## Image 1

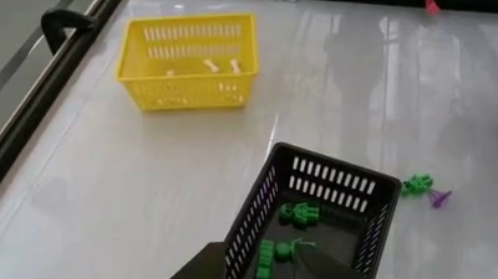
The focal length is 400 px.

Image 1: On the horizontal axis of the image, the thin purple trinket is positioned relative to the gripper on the right.
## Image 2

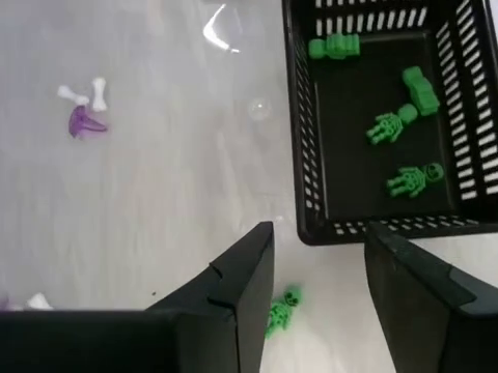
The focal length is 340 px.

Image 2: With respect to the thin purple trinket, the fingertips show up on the right side of the frame.
